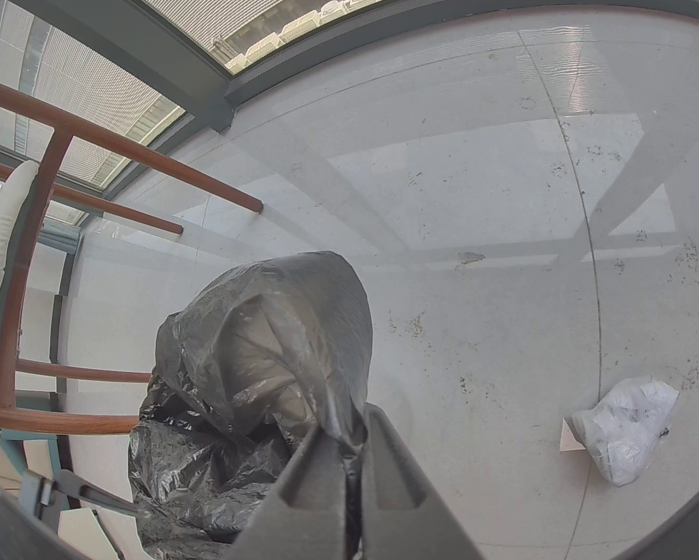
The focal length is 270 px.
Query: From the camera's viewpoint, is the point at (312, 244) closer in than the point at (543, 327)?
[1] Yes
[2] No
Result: 2
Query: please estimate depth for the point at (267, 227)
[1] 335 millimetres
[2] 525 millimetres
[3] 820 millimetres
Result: 2
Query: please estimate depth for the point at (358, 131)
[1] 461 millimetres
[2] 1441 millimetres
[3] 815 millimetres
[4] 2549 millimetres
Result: 1
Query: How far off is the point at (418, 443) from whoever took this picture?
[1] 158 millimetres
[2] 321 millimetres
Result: 2
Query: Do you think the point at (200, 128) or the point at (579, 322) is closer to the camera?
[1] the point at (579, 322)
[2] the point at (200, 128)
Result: 1
